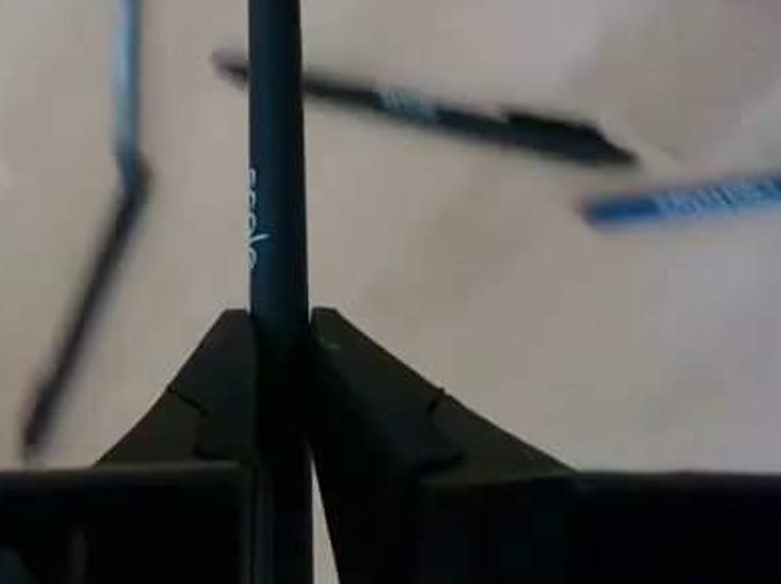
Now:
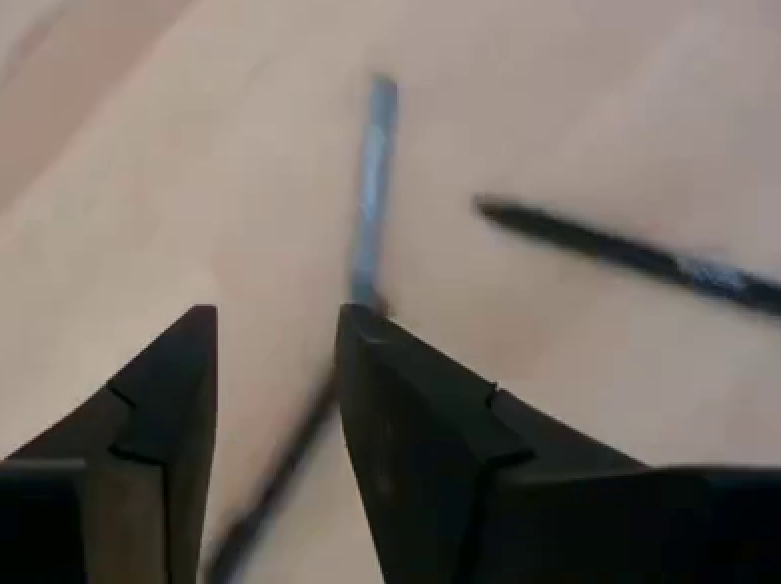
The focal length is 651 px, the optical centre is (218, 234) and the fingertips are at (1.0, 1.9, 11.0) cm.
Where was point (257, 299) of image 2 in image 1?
[41, 175]
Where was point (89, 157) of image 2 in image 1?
out of view
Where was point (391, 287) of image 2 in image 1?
[150, 149]
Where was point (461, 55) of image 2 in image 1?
out of view
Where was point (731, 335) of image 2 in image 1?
[438, 160]
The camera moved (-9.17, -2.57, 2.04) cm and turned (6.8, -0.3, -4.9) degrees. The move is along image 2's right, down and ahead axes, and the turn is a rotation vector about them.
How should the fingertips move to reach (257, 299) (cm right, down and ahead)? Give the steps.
Match in image 1: (41, 175)
Lens distortion: small
With the camera's turn undone = (41, 175) rotated by (-6.8, 0.3, 4.9) degrees = (48, 238)
Disparity in x = 48 - 257 = -209 px
Pixels from centre = 48 - 218 = -170 px
Depth = (focal length · move right - pixels from centre · move ahead) / disparity = (651 · (-9.17) - (-170) · 2.04) / (-209) = (-5969.67 - (-346.8)) / (-209) = -5622.87 / (-209) = 26.9 cm
Right of the camera = (x - centre x) · depth / focal length = (257 - 218) · 26.9 / 651 = 1.6 cm
Down from the camera = (y - centre y) · depth / focal length = (299 - 234) · 26.9 / 651 = 2.7 cm
Offset = (right, down, depth) - fingertips = (1.6, 2.7, 26.9) - (1.0, 1.9, 11.0) = (0.6, 0.8, 15.9) cm
Would closing now pinch that exact spot? no
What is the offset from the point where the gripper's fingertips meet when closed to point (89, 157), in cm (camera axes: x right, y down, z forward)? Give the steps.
Match in image 1: out of view, so can't triangulate
Estimated depth ≈ 29.2 cm
Right of the camera = (x - centre x) · depth / focal length = (89 - 218) · 29.2 / 651 = -5.8 cm
Down from the camera = (y - centre y) · depth / focal length = (157 - 234) · 29.2 / 651 = -3.5 cm
Offset = (right, down, depth) - fingertips = (-5.8, -3.5, 29.2) - (1.0, 1.9, 11.0) = (-6.8, -5.4, 18.2) cm
Would closing now pinch that exact spot? no
